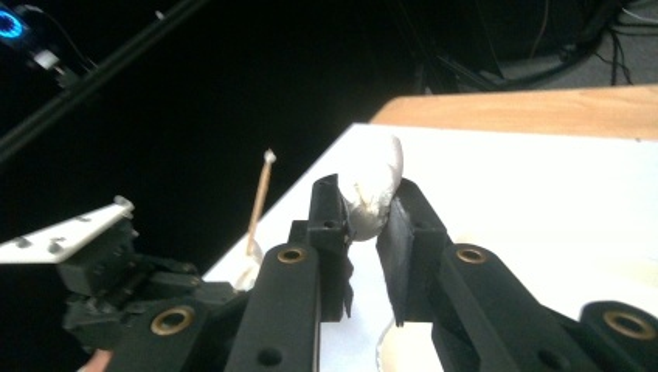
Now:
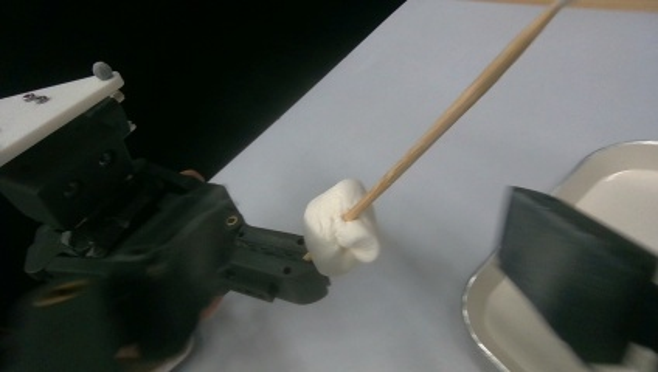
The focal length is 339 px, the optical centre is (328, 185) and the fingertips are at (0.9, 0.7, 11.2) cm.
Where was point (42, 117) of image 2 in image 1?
[88, 230]
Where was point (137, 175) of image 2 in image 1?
[136, 262]
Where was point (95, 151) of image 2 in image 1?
[114, 247]
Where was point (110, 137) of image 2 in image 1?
[124, 239]
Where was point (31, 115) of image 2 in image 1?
[82, 229]
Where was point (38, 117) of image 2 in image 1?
[85, 230]
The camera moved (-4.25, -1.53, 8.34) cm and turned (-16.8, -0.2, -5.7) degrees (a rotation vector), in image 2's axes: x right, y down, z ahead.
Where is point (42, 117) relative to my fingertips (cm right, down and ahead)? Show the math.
Match in image 1: (88, 230)
Lens distortion: small
Without the rotation = (88, 230) rotated by (16.8, 0.2, 5.7) degrees = (88, 106)
Parallax in x = 88 - 42 = 46 px
Pixels from centre = 88 - 328 = -240 px
Depth = (focal length * move right - pixels from centre * move ahead) / parallax = (339 * (-4.25) - (-240) * 8.34) / 46 = (-1440.75 - (-2001.6)) / 46 = 560.85 / 46 = 12.2 cm
Right of the camera = (x - centre x) * depth / focal length = (42 - 328) * 12.2 / 339 = -10.3 cm
Down from the camera = (y - centre y) * depth / focal length = (117 - 185) * 12.2 / 339 = -2.4 cm
Offset = (right, down, depth) - fingertips = (-10.3, -2.4, 12.2) - (0.9, 0.7, 11.2) = (-11.2, -3.1, 1.0) cm
Between the fingers? no
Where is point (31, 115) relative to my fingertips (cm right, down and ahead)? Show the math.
Match in image 1: (82, 229)
Lens distortion: small
Without the rotation = (82, 229) rotated by (16.8, 0.2, 5.7) degrees = (82, 104)
Parallax in x = 82 - 31 = 51 px
Pixels from centre = 82 - 328 = -246 px
Depth = (focal length * move right - pixels from centre * move ahead) / parallax = (339 * (-4.25) - (-246) * 8.34) / 51 = (-1440.75 - (-2051.64)) / 51 = 610.89 / 51 = 12.0 cm
Right of the camera = (x - centre x) * depth / focal length = (31 - 328) * 12.0 / 339 = -10.5 cm
Down from the camera = (y - centre y) * depth / focal length = (115 - 185) * 12.0 / 339 = -2.5 cm
Offset = (right, down, depth) - fingertips = (-10.5, -2.5, 12.0) - (0.9, 0.7, 11.2) = (-11.4, -3.2, 0.8) cm
Between the fingers? no
